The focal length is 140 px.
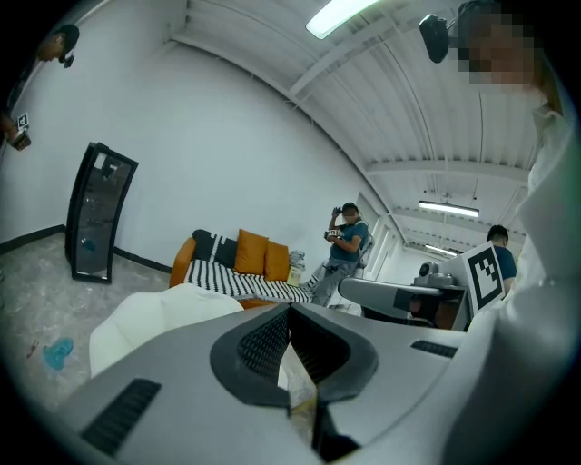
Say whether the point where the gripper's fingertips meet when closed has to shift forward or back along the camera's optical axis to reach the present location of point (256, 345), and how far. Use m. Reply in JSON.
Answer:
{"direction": "back", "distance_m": 0.046}

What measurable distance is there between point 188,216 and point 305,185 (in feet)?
5.302

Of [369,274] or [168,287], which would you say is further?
[369,274]

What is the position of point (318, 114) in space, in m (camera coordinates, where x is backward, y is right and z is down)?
(-1.626, 0.409, -1.749)

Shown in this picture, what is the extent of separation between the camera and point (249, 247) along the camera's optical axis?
153.6 cm

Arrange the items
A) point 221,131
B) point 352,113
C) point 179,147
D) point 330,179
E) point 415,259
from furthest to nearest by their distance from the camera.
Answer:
point 415,259
point 330,179
point 352,113
point 221,131
point 179,147

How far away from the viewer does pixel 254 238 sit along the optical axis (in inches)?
63.36

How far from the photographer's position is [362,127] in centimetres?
161.8

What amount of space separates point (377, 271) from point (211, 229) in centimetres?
491.8

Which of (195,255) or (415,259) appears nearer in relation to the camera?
(195,255)

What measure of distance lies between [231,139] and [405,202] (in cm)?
391.5

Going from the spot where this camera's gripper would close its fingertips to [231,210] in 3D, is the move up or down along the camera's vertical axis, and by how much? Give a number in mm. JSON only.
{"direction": "up", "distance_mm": 328}

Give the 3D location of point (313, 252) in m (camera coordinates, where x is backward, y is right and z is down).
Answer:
(-2.301, 0.397, 0.325)

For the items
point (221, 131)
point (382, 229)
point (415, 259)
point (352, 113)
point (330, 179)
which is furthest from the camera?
point (415, 259)

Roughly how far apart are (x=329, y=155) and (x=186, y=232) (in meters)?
2.381

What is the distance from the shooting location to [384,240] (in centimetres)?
399.6

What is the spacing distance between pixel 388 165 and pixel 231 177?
2545 mm

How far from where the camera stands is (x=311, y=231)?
2.204 metres

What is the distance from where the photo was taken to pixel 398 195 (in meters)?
2.758

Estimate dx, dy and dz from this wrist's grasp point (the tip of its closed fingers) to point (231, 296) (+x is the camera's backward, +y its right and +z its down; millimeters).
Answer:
(-931, -500, 482)

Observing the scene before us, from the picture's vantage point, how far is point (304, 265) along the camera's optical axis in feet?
6.497

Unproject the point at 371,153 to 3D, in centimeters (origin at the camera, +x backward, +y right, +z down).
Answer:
(-202.6, 145.1, -143.3)

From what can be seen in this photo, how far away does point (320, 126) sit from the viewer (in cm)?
188.8

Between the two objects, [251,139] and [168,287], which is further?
[251,139]

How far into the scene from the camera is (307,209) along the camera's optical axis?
208.5cm

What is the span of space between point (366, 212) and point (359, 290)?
11.546ft

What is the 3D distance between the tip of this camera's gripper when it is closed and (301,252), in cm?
190.7
